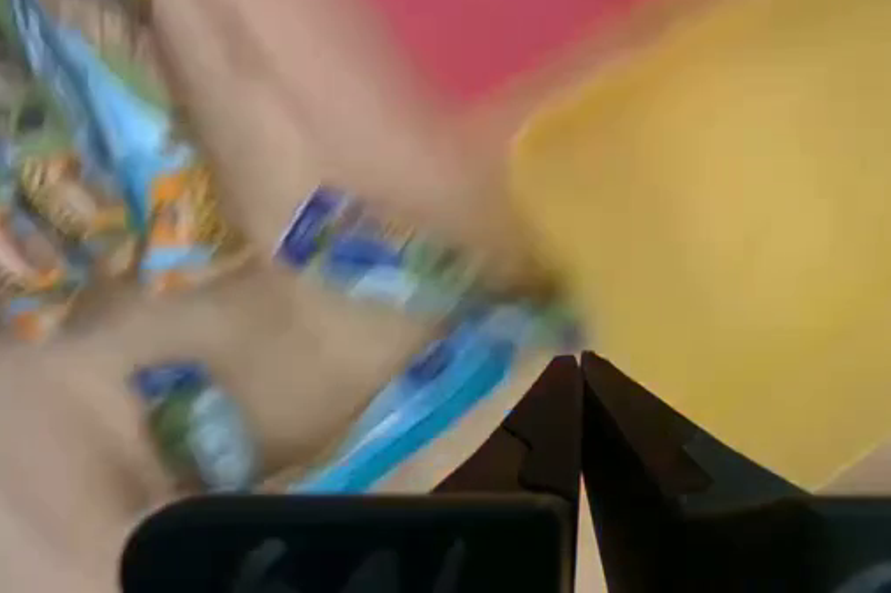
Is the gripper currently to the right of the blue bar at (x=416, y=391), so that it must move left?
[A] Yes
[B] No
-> A
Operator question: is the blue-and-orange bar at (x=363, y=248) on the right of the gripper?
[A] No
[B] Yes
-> A
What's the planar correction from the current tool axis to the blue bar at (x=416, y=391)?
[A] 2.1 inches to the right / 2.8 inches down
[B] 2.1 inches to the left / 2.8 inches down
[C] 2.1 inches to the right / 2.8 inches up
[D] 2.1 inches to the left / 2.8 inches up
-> B
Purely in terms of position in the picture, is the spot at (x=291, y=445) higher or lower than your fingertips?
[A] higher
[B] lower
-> B
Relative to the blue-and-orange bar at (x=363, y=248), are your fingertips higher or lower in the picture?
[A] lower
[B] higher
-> A
